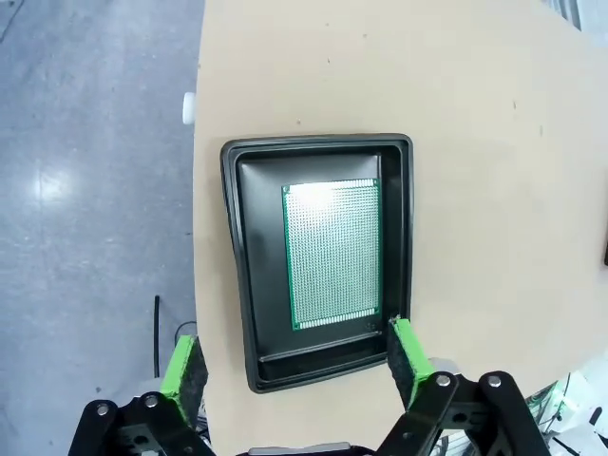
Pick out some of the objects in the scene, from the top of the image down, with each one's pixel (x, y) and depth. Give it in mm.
- black plastic tray: [254, 171], 243 mm
- green perforated circuit board: [333, 229], 272 mm

